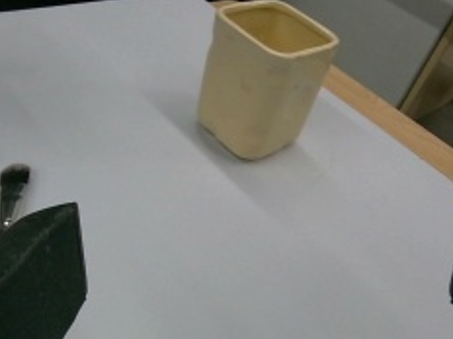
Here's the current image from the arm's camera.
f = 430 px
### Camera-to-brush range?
29.8 centimeters

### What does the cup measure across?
9.9 centimeters

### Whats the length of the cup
14.0 centimeters

